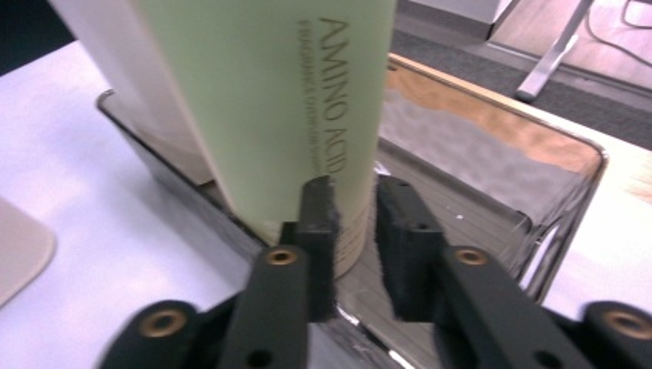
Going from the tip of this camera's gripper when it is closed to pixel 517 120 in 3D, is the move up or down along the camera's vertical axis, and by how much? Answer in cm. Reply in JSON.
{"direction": "up", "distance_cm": 4.4}

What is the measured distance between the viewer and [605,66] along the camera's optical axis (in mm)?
1307

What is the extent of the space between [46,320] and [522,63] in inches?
63.52

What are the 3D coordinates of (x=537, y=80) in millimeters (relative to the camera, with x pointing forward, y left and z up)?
(1244, -795, 387)

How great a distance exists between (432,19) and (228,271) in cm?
168.0

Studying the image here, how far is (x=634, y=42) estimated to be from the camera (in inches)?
54.64

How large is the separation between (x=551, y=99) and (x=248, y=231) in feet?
4.679

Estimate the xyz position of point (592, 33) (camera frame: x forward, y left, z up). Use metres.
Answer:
(1.443, -1.162, 0.656)

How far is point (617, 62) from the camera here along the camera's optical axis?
131.9cm

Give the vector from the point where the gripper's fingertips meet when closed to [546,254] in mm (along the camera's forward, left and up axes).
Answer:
(40, -92, -26)

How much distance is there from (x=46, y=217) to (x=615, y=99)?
1.629 metres

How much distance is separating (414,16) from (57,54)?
62.33 inches

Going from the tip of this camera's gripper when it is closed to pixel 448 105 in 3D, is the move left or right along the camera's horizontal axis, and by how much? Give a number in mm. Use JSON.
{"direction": "right", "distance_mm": 72}

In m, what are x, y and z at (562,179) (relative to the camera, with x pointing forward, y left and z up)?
(0.197, -0.141, 0.003)

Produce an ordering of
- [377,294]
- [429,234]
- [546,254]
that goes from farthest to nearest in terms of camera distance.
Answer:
[377,294], [546,254], [429,234]

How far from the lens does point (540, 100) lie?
122.2cm

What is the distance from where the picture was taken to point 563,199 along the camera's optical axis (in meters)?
0.191

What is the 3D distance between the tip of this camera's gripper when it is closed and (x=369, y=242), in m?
0.122

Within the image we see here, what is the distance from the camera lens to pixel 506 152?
21.3cm

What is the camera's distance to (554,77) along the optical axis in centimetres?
129.0

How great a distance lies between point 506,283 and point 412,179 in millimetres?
200

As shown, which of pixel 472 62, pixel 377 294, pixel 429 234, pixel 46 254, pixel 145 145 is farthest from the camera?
pixel 472 62

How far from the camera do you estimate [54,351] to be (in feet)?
0.647

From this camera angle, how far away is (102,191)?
266 millimetres

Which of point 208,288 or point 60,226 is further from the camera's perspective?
point 60,226

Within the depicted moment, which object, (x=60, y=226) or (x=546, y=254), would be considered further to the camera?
(x=60, y=226)
